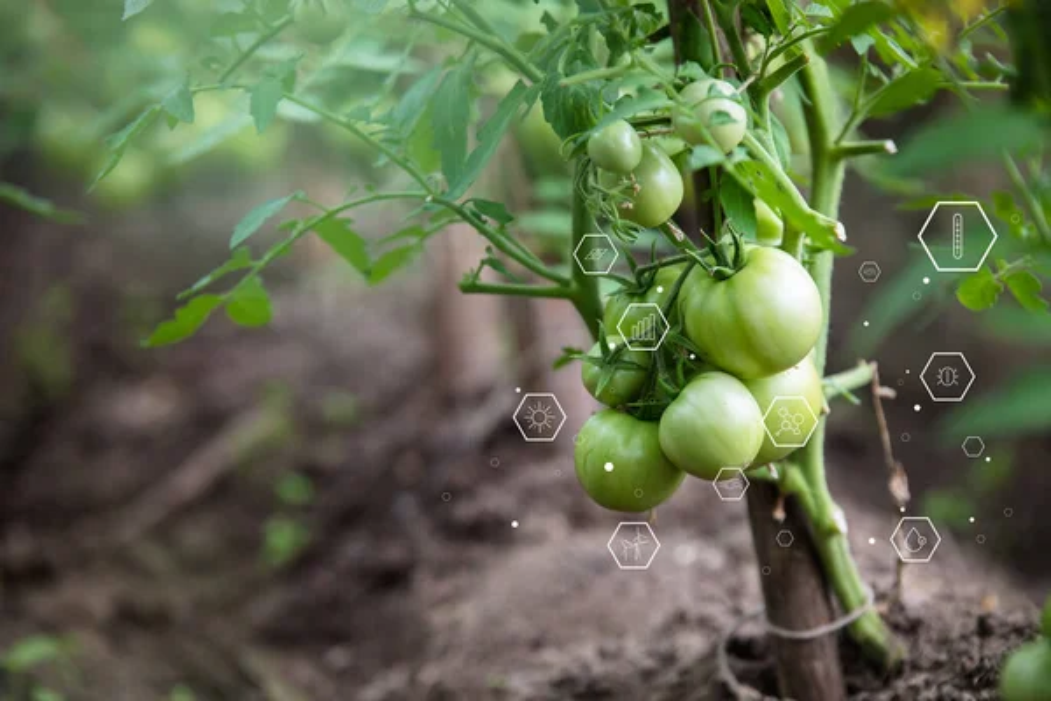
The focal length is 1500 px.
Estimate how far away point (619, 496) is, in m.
0.763
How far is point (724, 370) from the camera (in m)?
0.750
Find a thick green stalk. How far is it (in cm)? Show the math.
Pixel: (811, 451)
Opposite edges: (811, 62), (874, 661)
Span in the image = √((874 - 811)² + (661 - 62)²) = 602 px
Actual span ≈ 36.8 cm
Depth = focal length · actual span / span in the image = 1500 · 36.8 / 602 = 91.7 cm
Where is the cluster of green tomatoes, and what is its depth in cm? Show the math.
Pixel: (712, 321)
Opposite edges: (663, 500), (712, 79)
Span in the image = √((712 - 663)² + (500 - 79)²) = 424 px
Actual span ≈ 20.9 cm
Depth = focal length · actual span / span in the image = 1500 · 20.9 / 424 = 73.9 cm
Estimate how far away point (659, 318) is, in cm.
77.7
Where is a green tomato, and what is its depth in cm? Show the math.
Pixel: (754, 314)
Opposite edges: (685, 328), (820, 300)
Span in the image = √((820 - 685)² + (328 - 300)²) = 138 px
Actual span ≈ 6.7 cm
Depth = focal length · actual span / span in the image = 1500 · 6.7 / 138 = 72.8 cm
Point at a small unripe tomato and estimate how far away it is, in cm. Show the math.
Pixel: (624, 463)
Opposite edges: (584, 424), (663, 500)
Span in the image = √((663 - 584)² + (500 - 424)²) = 110 px
Actual span ≈ 5.5 cm
Depth = focal length · actual span / span in the image = 1500 · 5.5 / 110 = 75.0 cm
